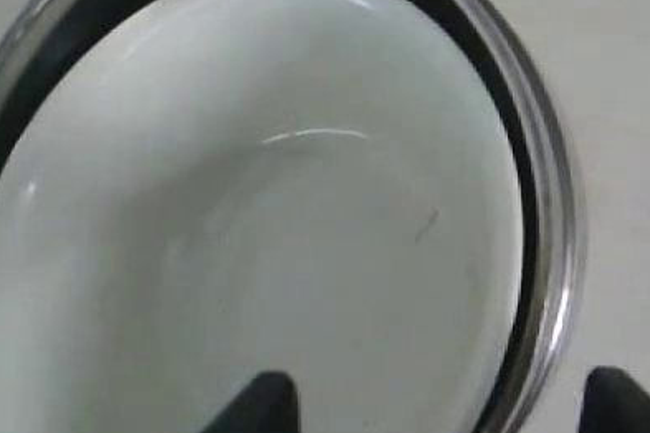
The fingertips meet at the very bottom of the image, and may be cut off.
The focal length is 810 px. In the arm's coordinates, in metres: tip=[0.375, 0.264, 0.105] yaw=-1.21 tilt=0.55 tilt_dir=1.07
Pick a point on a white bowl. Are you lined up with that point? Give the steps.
White bowl: at (267, 180)
Where the gripper would land: (571, 356)
Offset right in the image ≈ -0.080 m
Offset up in the image ≈ 0.045 m
Image right, in the arm's axes = (cos(yaw), sin(yaw)) = (cos(-1.21), sin(-1.21)) = (0.353, -0.936)
Image up, in the arm's axes = (-sin(yaw), cos(yaw)) = (0.936, 0.353)
Move = offset right × image right + offset up × image up = -0.080 × (0.353, -0.936) + 0.045 × (0.936, 0.353) = (0.014, 0.091) m
New position = tip + move = (0.375, 0.264) + (0.014, 0.091) = (0.389, 0.355) m
Length of the move = √(0.014² + 0.091²) = 0.092 m
Lined up (within 0.02 m)? 0.092 ≥ 0.02, so no
